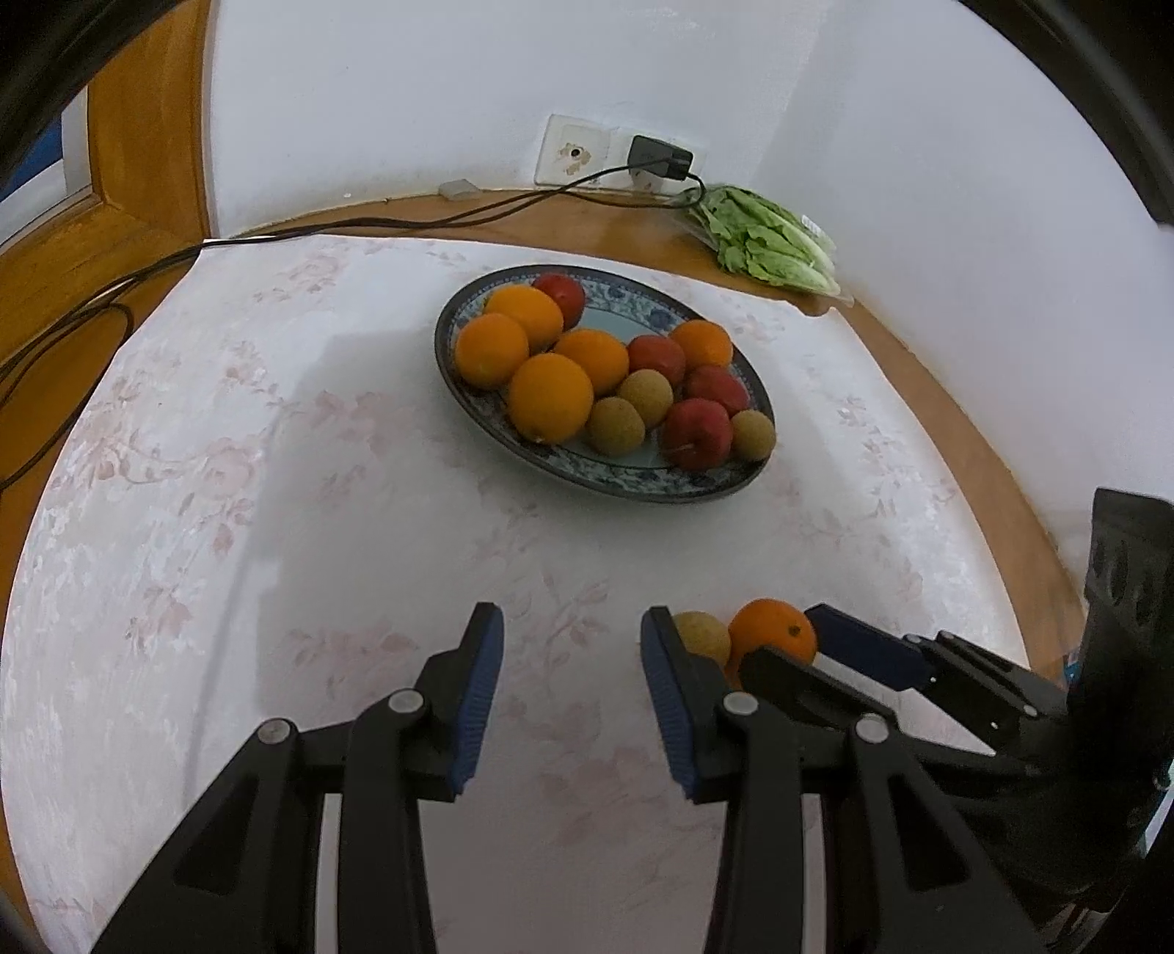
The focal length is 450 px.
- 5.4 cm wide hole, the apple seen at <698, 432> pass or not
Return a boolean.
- True
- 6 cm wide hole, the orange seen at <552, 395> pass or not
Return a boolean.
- True
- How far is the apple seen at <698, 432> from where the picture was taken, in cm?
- 17.5 cm.
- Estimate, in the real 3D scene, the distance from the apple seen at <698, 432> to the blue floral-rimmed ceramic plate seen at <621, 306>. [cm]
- 12.7 cm.
